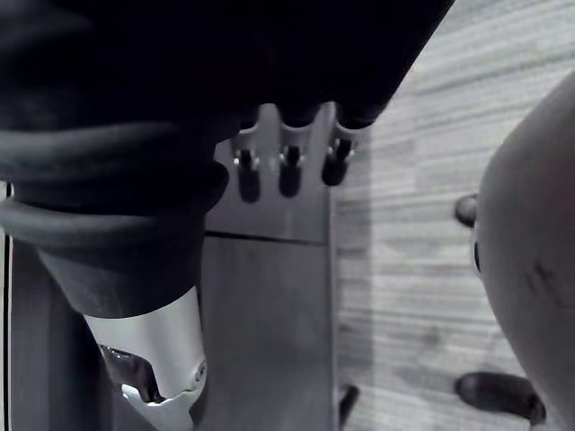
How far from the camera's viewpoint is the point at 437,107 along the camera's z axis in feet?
1.689

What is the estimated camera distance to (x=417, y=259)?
1.737 ft

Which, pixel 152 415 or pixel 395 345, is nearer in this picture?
pixel 152 415

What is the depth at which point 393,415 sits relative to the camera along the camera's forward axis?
54.6cm

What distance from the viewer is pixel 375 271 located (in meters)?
0.574

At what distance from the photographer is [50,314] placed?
0.124 meters

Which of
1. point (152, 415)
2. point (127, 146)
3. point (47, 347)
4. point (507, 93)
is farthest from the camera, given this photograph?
point (507, 93)

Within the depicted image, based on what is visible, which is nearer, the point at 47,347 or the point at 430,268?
the point at 47,347

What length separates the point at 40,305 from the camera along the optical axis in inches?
4.76

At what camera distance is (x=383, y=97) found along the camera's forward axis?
9.3 centimetres

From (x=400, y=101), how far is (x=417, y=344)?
48.7 cm

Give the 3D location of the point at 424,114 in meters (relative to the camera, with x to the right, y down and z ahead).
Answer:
(0.281, -0.215, 0.528)

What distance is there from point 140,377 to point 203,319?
0.140m

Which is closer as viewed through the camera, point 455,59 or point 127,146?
point 127,146

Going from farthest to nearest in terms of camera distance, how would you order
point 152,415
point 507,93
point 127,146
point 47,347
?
point 507,93 > point 47,347 > point 152,415 > point 127,146

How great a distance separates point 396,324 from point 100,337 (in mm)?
584

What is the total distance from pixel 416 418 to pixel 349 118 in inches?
25.11

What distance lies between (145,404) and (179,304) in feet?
0.090

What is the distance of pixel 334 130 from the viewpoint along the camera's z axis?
0.420ft

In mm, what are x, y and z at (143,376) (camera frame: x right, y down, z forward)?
(-35, 39, 69)

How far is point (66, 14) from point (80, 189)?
0.027 metres

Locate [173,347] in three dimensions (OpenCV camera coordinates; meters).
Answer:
(-0.029, 0.033, 0.073)

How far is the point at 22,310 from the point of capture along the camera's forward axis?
11.5cm
